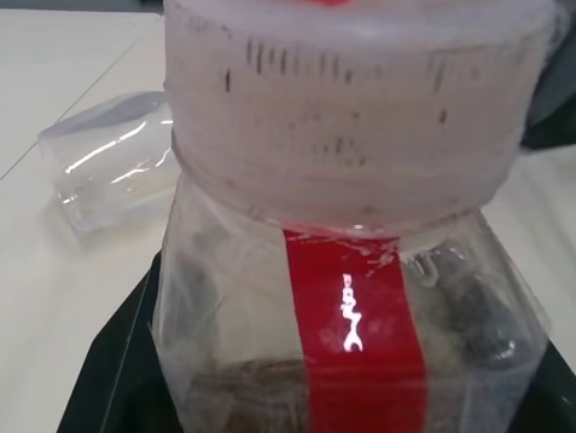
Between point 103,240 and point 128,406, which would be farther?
point 103,240

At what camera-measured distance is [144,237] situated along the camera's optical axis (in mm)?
268

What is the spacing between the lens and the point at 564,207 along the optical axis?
1.012 ft

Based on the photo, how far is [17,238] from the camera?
26.4 cm

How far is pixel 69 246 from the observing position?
0.855ft

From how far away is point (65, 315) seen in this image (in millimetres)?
225

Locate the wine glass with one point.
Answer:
(110, 157)

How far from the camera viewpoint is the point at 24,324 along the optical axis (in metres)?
0.22

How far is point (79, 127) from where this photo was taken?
252 millimetres

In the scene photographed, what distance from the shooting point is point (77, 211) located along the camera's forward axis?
251mm

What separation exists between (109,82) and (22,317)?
264 millimetres

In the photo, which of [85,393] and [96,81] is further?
[96,81]

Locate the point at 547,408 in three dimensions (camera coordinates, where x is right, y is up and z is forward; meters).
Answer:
(0.034, -0.025, 0.064)

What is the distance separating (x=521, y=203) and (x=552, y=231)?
0.03 meters

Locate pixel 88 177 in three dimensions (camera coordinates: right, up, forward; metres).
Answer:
(-0.108, 0.021, 0.250)

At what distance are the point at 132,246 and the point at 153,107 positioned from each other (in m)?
0.08

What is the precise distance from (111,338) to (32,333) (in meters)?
0.18
